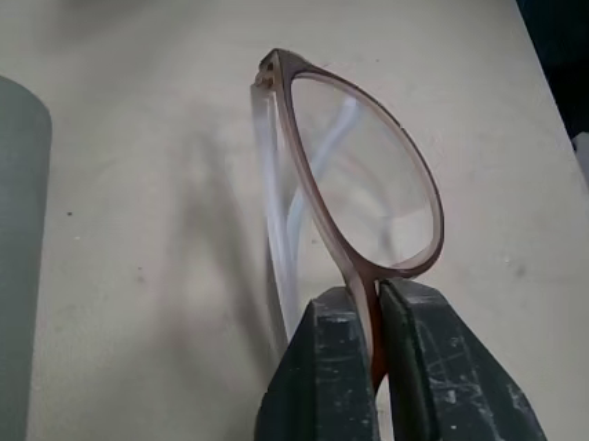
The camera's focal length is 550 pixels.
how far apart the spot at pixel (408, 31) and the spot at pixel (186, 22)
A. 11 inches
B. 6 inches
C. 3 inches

C.

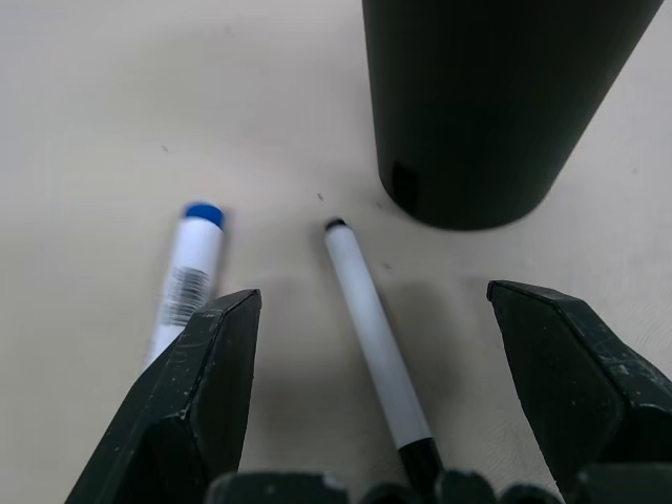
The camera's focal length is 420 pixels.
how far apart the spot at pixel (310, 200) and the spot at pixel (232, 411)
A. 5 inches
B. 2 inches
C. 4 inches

C.

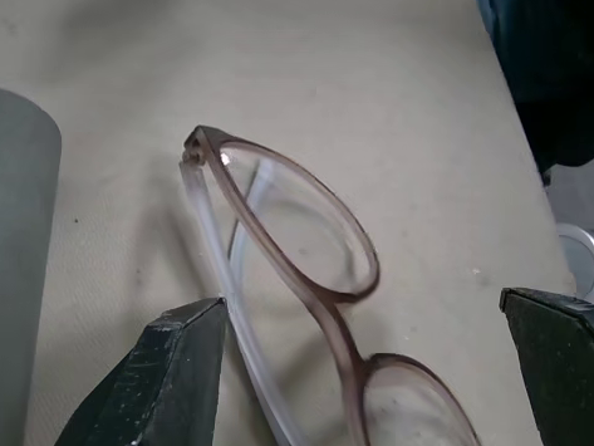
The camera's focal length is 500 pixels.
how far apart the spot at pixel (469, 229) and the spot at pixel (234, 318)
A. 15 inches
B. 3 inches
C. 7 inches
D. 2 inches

B.

